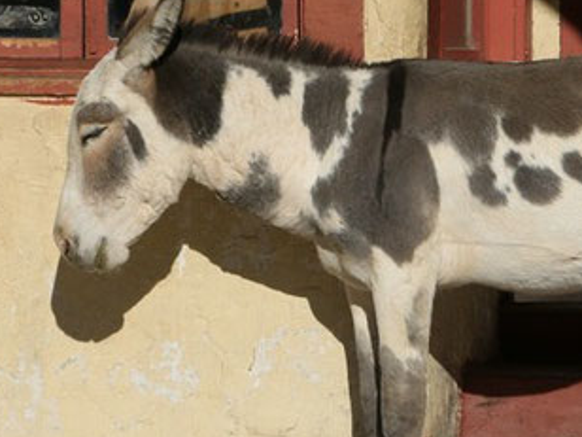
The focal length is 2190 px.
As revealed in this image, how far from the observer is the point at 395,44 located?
23.0 ft

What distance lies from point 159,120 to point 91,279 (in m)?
0.77

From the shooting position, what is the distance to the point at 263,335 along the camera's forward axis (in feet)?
23.1

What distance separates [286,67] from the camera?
6.63 m

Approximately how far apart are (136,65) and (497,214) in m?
1.16

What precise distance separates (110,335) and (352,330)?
78 cm

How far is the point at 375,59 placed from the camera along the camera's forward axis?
699 cm

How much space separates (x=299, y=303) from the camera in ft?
23.1

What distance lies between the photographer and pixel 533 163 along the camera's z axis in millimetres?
6463

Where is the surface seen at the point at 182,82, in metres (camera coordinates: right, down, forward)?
(-0.32, -0.41, 6.57)

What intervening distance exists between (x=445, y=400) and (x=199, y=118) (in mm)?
1368

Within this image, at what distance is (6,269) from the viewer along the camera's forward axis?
7.14 m

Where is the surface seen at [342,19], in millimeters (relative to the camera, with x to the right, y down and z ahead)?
(165, -634, 6991)

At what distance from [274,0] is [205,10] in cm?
24

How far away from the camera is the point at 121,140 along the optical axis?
6.58 meters

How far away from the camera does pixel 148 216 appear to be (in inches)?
262

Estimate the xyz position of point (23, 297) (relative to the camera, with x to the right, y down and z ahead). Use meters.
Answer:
(-0.86, 0.25, 7.14)

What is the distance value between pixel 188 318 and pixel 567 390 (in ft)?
4.31
